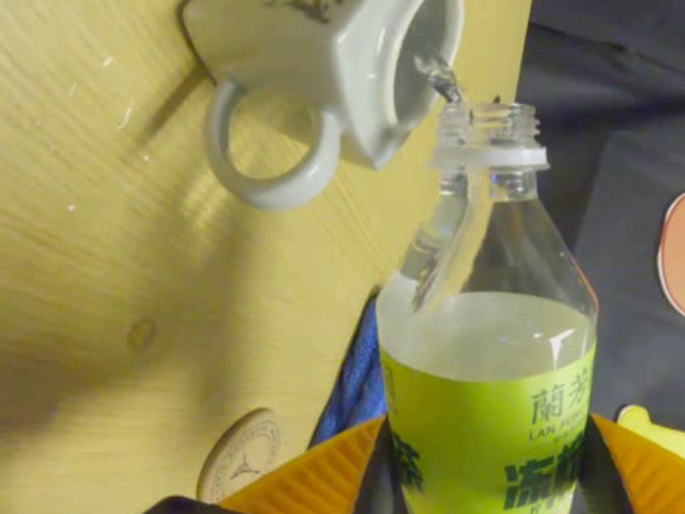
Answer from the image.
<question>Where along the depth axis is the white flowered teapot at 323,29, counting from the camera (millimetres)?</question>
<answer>98 mm</answer>
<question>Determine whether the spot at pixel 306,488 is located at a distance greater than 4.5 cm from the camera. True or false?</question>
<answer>True</answer>
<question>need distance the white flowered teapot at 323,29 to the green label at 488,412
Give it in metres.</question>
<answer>0.110 m</answer>
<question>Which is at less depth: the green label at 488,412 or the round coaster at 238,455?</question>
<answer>The green label</answer>
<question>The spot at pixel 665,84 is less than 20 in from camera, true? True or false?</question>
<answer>False</answer>
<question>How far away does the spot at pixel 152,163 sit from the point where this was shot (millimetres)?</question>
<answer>161 mm</answer>
